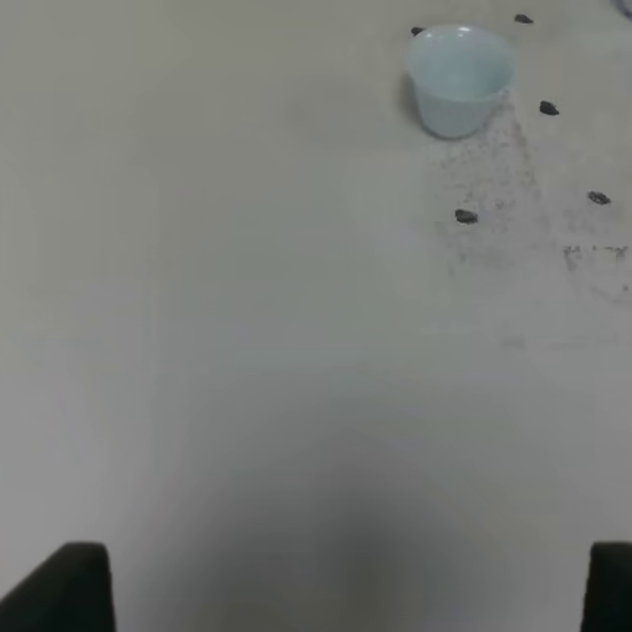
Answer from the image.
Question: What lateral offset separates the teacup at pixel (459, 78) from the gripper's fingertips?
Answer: The horizontal offset in the image from the tool tip to the teacup at pixel (459, 78) is 66 mm right.

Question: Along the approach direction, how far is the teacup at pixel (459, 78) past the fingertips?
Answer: Along the gripper's pointing direction, the teacup at pixel (459, 78) lies ahead of the fingertips by 393 mm.

